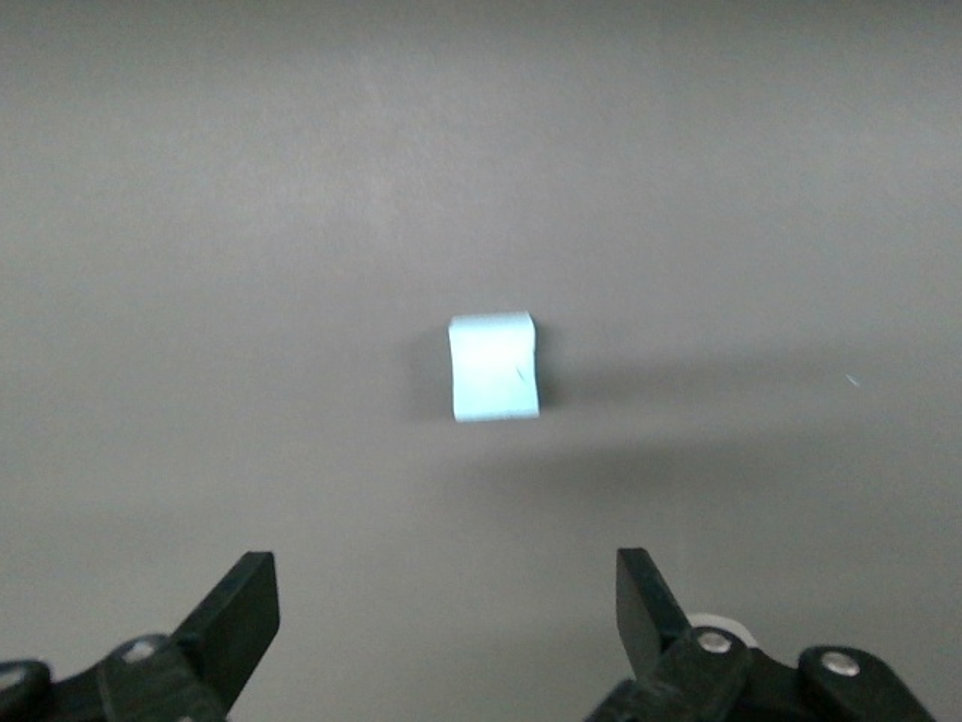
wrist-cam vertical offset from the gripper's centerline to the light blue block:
up by 56 mm
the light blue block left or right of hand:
right
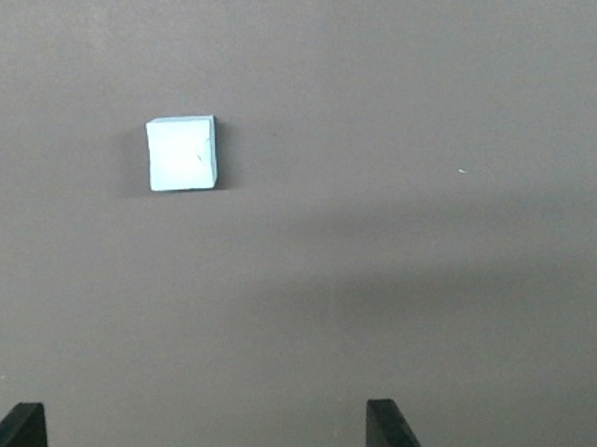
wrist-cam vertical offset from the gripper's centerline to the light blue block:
up by 112 mm
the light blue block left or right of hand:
left
